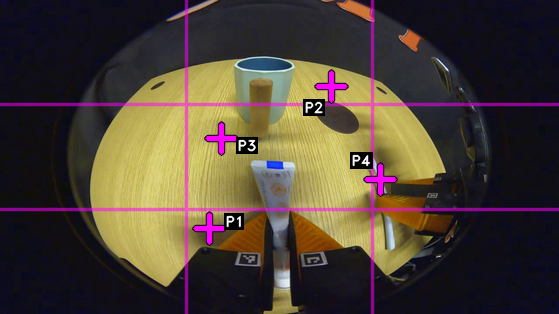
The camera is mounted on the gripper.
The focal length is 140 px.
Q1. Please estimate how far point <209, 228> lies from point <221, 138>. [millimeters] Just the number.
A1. 131

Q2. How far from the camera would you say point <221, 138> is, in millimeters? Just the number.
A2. 179

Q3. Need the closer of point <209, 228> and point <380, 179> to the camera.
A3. point <209, 228>

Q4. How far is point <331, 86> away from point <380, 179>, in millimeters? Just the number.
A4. 281

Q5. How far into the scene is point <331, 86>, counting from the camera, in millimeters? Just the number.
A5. 296

